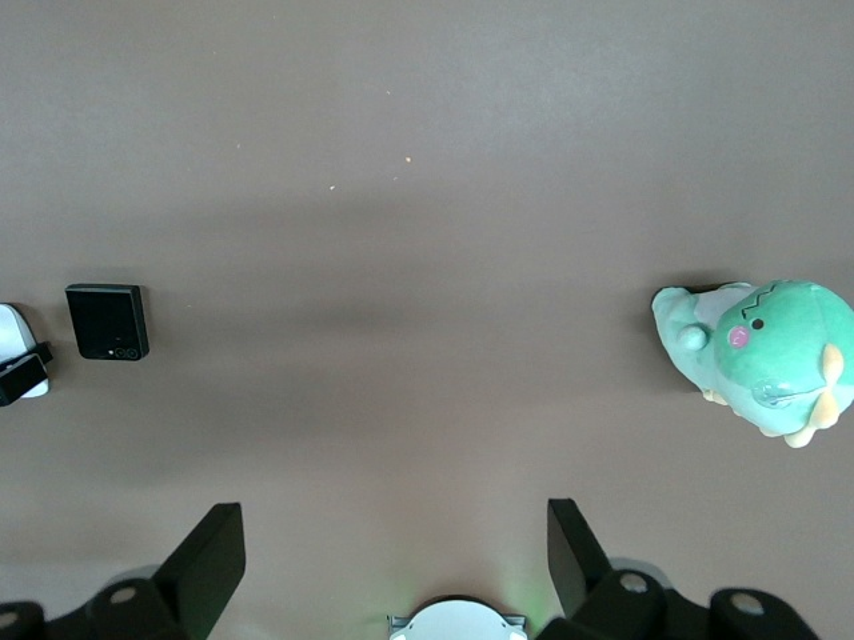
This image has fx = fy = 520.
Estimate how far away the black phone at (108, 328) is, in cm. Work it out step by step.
Actual size ≈ 8.5 cm
Edges: (102, 284), (113, 359)
Apparent size = √((113 - 102)² + (359 - 284)²) = 76 px
Depth = focal length · actual size / apparent size = 520 · 8.5 / 76 = 58.2 cm
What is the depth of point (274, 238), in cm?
52.9
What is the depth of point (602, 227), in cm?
51.5
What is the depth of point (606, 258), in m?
0.526
